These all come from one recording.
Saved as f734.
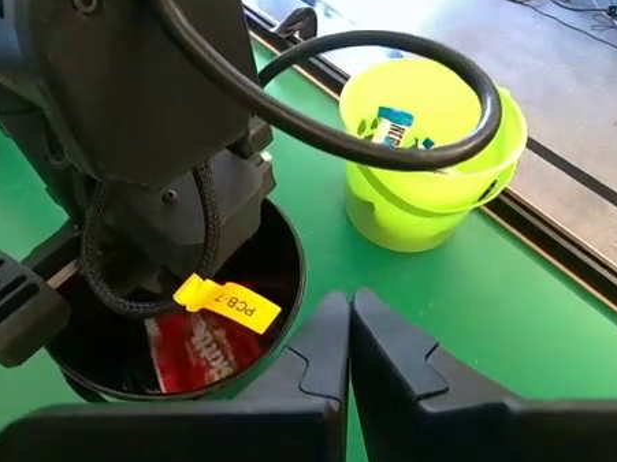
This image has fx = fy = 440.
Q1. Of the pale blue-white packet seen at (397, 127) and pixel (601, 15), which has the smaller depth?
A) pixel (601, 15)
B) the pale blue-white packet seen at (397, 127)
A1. B

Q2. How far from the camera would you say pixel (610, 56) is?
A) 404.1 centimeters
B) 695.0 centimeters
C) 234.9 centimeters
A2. C

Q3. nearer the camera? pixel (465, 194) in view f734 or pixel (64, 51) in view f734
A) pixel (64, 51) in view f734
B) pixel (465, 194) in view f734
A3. A

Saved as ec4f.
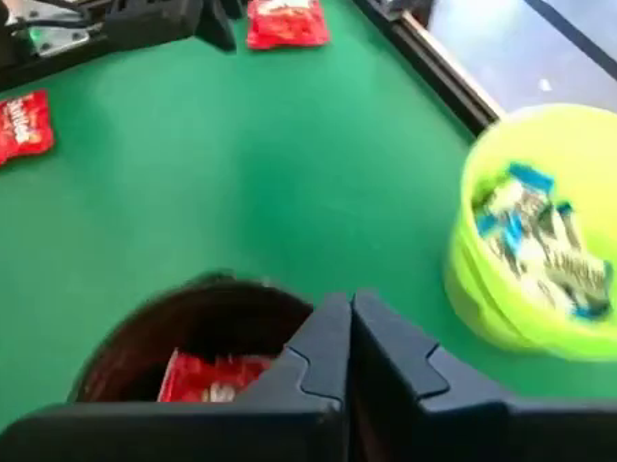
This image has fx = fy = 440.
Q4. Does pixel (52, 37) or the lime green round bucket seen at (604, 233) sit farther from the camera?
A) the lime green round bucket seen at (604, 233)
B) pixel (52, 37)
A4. B

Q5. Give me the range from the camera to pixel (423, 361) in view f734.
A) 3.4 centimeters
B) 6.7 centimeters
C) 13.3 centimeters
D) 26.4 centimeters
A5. B

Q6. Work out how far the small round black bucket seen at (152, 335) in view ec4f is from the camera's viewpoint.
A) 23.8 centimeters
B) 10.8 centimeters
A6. A

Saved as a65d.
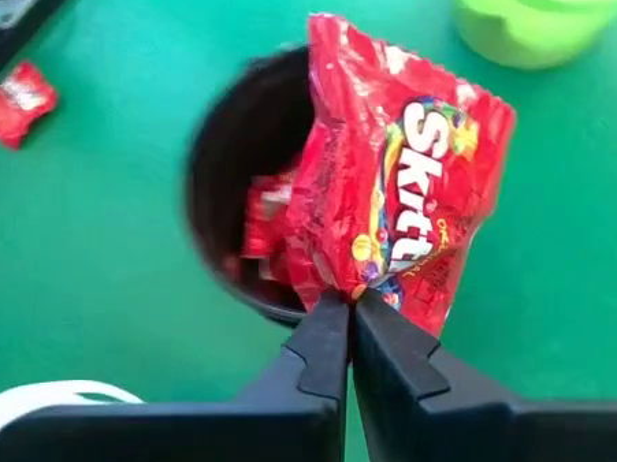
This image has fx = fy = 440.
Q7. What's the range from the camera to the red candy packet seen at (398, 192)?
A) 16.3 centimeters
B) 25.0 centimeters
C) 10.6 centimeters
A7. C

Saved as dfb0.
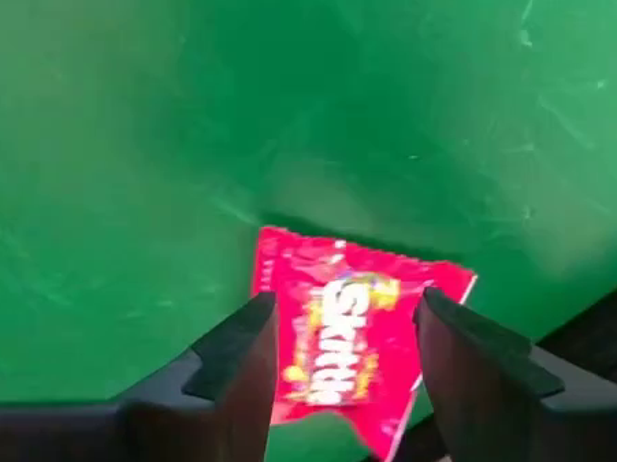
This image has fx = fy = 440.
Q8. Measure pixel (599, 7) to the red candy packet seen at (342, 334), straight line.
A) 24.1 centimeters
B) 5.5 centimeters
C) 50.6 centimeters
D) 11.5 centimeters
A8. D

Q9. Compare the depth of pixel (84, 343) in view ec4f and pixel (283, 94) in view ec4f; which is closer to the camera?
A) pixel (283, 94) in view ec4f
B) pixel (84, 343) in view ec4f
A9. B

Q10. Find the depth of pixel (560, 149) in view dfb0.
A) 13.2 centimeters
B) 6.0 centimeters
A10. A

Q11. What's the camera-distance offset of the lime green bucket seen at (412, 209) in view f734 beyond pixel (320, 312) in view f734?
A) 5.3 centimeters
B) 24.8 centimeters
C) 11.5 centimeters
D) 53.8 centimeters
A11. B

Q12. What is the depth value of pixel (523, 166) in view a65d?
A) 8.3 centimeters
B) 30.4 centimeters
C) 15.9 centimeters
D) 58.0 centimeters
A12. B

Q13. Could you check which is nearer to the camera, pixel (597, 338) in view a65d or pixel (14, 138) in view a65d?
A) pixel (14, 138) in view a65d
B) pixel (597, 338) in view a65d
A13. B

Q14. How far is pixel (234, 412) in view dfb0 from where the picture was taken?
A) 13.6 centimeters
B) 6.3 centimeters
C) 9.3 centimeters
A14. B

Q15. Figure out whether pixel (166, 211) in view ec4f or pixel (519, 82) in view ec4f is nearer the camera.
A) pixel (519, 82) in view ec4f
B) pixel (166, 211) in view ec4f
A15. B

